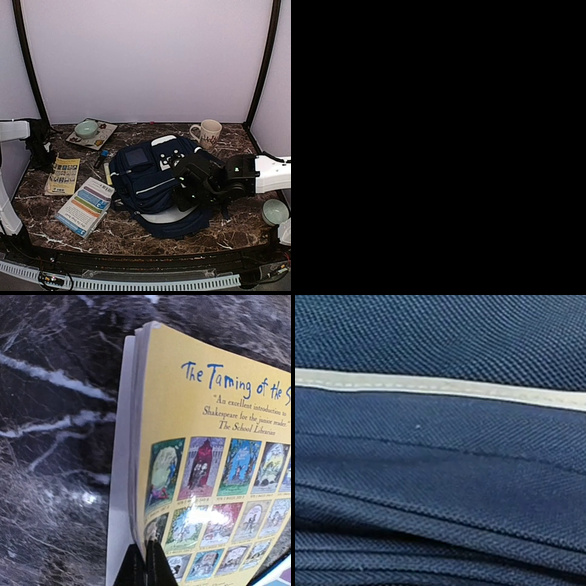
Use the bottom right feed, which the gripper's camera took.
Question: farther from camera: pixel column 348, row 441 or pixel column 349, row 572?
Answer: pixel column 348, row 441

Question: farther from camera: pixel column 412, row 583 or pixel column 577, row 336?
Answer: pixel column 577, row 336

Question: farther from camera: pixel column 570, row 356 or pixel column 336, row 581?
Answer: pixel column 570, row 356

Question: Between pixel column 336, row 581 and pixel column 349, row 572, how far is it, in millimetres? Number only.
Answer: 4

Question: Looking at this photo, what's the depth of pixel column 331, row 483, in millimetres? Number only.
Answer: 116

